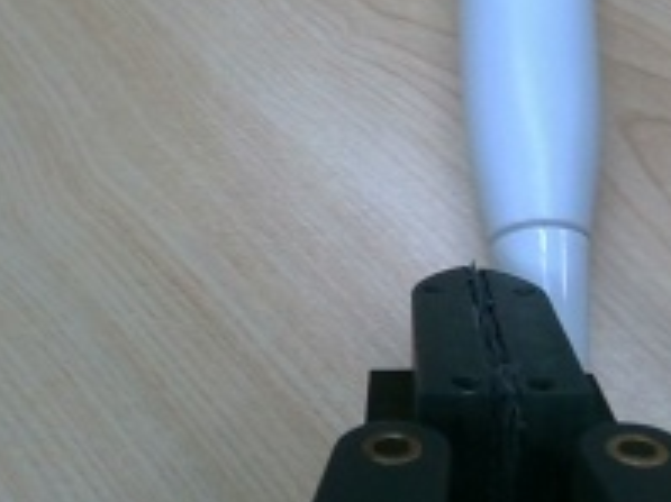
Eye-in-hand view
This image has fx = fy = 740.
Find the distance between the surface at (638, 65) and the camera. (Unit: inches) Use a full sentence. Relative to the camera, the surface at (638, 65) sits at a depth of 5.4 in.
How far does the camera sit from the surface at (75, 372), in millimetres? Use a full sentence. From the viewpoint of this photo, the surface at (75, 372) is 144 mm away.
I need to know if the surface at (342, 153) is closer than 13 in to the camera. yep
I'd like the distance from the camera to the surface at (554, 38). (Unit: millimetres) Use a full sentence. In this image, the depth of the surface at (554, 38) is roughly 130 mm.
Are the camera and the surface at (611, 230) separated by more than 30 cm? nope
